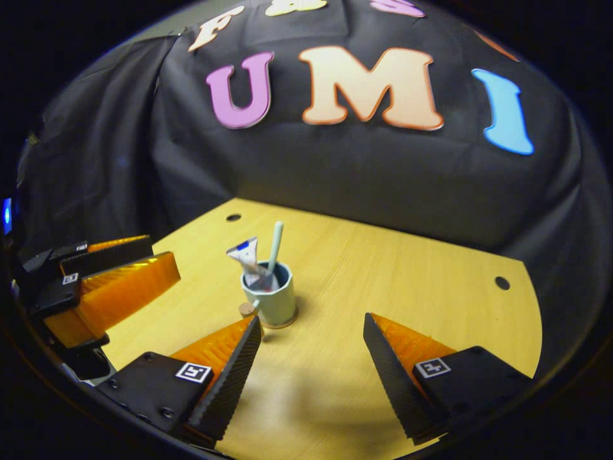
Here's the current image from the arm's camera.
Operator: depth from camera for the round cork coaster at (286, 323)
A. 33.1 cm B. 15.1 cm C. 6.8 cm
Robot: A
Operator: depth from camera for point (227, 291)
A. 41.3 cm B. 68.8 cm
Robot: A
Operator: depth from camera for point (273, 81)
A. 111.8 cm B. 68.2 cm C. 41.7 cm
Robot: C
